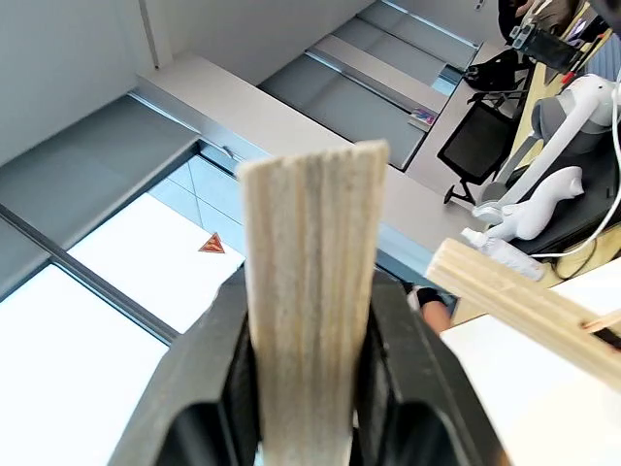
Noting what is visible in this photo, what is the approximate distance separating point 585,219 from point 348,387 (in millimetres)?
541

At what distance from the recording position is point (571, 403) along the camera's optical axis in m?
0.31

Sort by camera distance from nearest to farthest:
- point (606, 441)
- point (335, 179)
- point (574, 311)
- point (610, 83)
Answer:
1. point (335, 179)
2. point (574, 311)
3. point (606, 441)
4. point (610, 83)

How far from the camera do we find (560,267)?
45.2 centimetres

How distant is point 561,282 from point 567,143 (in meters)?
0.24

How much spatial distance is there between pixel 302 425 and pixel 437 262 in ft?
0.54

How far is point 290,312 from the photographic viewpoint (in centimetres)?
6.4

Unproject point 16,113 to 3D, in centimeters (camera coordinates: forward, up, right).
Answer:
(144.4, 68.9, -146.4)

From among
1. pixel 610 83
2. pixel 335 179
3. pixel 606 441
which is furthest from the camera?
pixel 610 83

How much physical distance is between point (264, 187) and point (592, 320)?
22.4 cm

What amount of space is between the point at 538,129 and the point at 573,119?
80 mm

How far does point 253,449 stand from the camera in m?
0.07

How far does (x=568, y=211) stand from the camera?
473 millimetres

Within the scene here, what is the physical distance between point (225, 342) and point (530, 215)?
23.97 inches

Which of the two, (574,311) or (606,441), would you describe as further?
(606,441)

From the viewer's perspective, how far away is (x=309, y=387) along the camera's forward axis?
70 mm

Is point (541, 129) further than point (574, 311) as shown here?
Yes

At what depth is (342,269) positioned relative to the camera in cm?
6.2

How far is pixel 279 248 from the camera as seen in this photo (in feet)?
0.20

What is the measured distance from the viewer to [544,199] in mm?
489

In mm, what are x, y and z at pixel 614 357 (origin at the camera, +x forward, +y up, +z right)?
(164, -61, 173)

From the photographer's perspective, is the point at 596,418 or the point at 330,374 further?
the point at 596,418

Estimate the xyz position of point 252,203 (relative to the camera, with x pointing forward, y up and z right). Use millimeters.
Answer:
(59, 9, -11)
